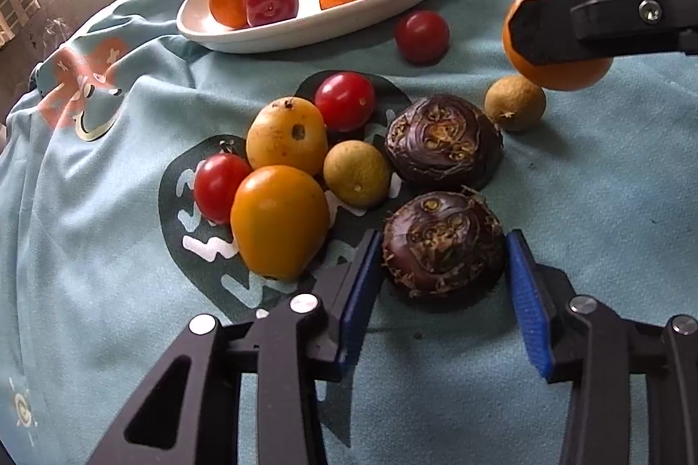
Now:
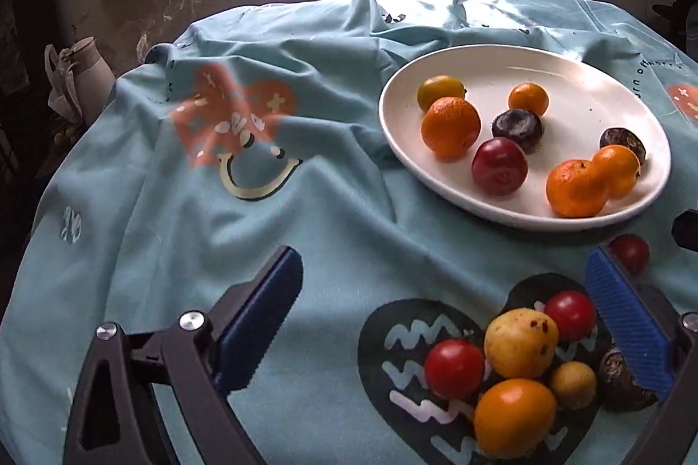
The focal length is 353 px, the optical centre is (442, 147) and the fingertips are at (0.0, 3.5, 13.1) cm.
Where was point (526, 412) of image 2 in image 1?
[263, 196]
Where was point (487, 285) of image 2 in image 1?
[261, 103]
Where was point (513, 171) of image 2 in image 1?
[278, 2]
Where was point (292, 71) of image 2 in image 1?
[119, 25]
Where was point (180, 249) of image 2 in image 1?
[46, 195]
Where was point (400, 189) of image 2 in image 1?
[201, 67]
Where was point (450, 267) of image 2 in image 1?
[218, 95]
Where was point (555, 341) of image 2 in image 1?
[320, 125]
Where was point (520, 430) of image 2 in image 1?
[260, 222]
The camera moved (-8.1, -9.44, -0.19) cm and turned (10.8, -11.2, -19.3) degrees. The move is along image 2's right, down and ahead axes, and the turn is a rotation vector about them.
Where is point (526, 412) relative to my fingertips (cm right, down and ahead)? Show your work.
Match in image 1: (263, 196)
Lens distortion: too large to triangulate
Estimated depth ≈ 11.7 cm
Right of the camera ≈ 3.6 cm
Down from the camera ≈ 11.5 cm
Offset = (right, down, depth) - fingertips = (3.6, 11.5, 11.7) - (0.0, 3.5, 13.1) = (3.6, 8.0, -1.4) cm
Is that point where the fingertips would close? no
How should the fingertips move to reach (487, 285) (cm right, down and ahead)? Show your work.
Match in image 1: (261, 103)
Lens distortion: too large to triangulate
Estimated depth ≈ 18.6 cm
Right of the camera ≈ 2.5 cm
Down from the camera ≈ 7.7 cm
Offset = (right, down, depth) - fingertips = (2.5, 7.7, 18.6) - (0.0, 3.5, 13.1) = (2.5, 4.2, 5.5) cm
Is that point where the fingertips would close? no
